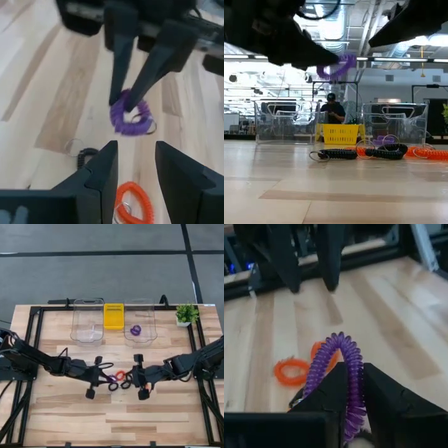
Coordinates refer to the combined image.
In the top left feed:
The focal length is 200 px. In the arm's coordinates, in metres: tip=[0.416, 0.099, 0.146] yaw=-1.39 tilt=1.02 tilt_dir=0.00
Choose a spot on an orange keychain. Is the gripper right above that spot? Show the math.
Orange keychain: at (132, 200)
Going straight down, the gripper lands at: (88, 207)
Error right in the picture ≈ 0.054 m
Error up in the picture ≈ 0.011 m
Picture right, in the arm's axes = (cos(yaw), sin(yaw)) = (cos(-1.39), sin(-1.39)) = (0.180, -0.984)
Picture up, in the arm's axes = (-sin(yaw), cos(yaw)) = (0.984, 0.180)
Move = error right × picture right + error up × picture up = 0.054 × (0.180, -0.984) + 0.011 × (0.984, 0.180) = (0.021, -0.051) m
Goal = tip + move = (0.416, 0.099) + (0.021, -0.051) = (0.437, 0.048) m
Length of the move = √(0.021² + (-0.051)²) = 0.055 m
Lined up (within 0.02 m)? 0.055 ≥ 0.02, so no
